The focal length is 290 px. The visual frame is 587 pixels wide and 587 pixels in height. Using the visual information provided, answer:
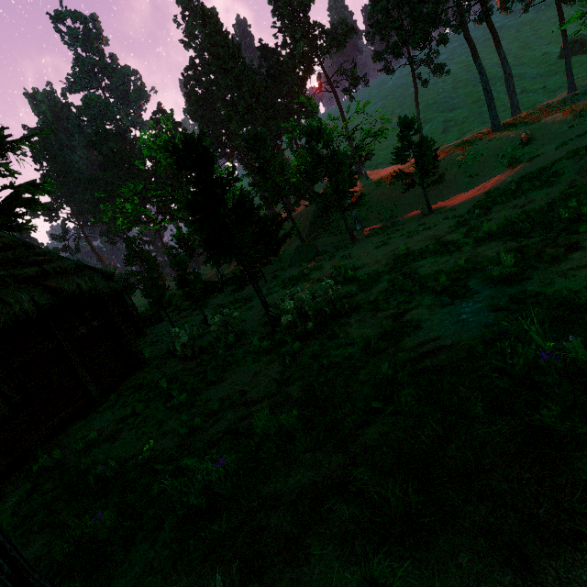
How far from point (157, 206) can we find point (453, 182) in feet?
168

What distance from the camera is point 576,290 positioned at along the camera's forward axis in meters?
4.38

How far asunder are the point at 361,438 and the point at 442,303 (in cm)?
420

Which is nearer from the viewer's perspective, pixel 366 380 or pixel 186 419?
pixel 366 380

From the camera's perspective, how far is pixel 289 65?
131ft

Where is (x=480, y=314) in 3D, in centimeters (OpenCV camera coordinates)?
(309, 34, 486)

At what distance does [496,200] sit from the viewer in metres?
13.9

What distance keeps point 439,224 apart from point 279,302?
1030 cm

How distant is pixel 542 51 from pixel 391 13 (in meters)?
41.2

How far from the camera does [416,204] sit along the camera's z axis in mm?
26219

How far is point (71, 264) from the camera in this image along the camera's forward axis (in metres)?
9.57

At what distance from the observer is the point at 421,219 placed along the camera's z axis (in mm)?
18203

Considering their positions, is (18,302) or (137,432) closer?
(137,432)

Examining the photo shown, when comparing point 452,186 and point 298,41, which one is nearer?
point 452,186

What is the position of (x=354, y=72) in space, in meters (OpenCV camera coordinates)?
(8.58, -31.03, 41.28)

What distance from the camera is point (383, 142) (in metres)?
58.1

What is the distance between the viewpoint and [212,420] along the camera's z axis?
526cm

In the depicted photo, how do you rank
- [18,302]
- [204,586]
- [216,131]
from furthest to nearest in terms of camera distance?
[216,131] → [18,302] → [204,586]

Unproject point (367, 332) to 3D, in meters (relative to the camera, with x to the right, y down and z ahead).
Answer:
(1.55, 0.82, 6.15)

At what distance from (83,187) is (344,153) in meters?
56.6

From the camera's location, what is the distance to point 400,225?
1978cm

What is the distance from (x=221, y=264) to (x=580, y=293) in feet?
26.5

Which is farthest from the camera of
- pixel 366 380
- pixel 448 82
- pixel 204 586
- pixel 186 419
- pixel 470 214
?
pixel 448 82
